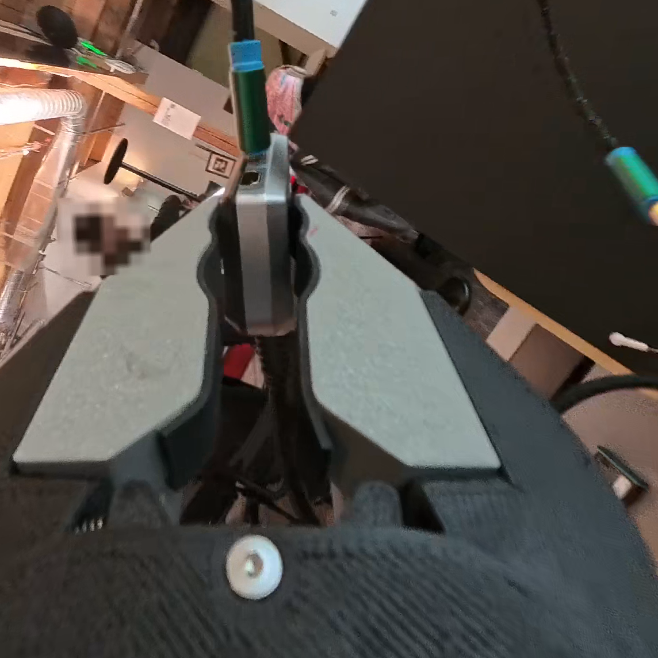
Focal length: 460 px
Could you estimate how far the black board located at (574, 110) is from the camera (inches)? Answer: It's 16.6in away.
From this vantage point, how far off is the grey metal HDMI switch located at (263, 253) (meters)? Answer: The depth is 0.116m.
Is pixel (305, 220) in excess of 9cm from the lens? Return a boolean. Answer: true
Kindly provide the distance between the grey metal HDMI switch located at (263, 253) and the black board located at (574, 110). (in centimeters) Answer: About 42.5cm, straight-line.
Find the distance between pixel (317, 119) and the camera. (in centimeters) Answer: Roughly 51.4cm.
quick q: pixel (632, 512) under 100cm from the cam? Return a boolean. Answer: true
